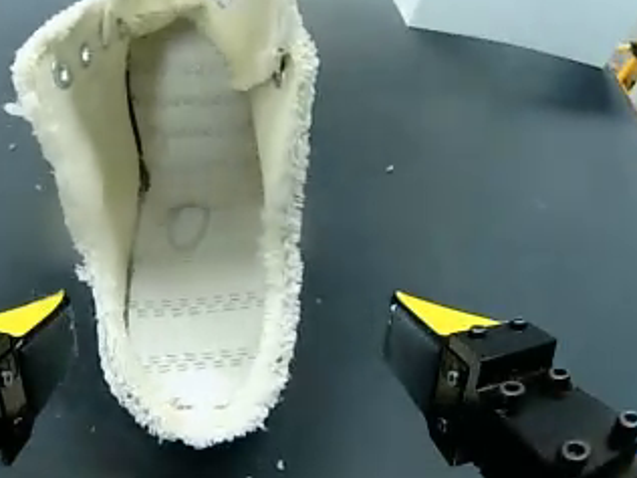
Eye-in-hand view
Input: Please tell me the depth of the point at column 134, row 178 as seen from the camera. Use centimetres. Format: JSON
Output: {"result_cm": 17.9}
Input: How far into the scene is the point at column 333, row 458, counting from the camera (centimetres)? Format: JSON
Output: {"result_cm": 17.0}
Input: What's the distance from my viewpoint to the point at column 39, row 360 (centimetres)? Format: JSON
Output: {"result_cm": 8.2}
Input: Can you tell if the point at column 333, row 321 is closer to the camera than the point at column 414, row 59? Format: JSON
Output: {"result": true}
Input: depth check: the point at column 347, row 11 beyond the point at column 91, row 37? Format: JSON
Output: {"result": true}
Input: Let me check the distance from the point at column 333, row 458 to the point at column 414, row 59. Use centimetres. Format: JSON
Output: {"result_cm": 27.3}
